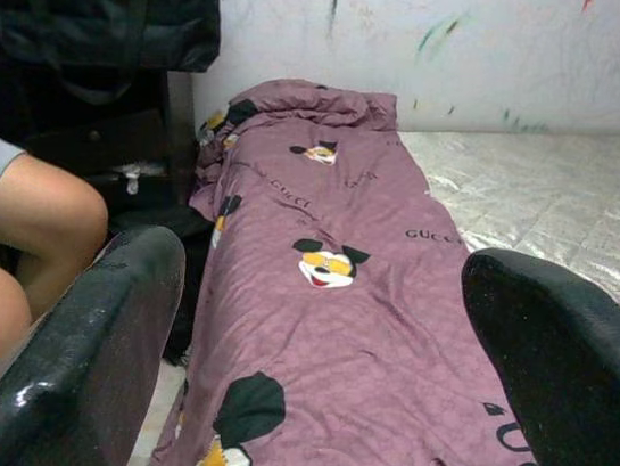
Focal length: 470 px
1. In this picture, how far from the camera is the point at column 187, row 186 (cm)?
Roughly 119.5 cm.
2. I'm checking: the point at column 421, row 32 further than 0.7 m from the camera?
yes
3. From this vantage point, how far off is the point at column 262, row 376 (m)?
0.562 m, roughly.
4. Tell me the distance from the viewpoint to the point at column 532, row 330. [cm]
It's about 7.9 cm away.
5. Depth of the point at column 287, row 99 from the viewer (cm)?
The camera is 128.5 cm from the point at column 287, row 99.
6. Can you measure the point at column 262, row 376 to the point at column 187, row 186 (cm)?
~74.7 cm
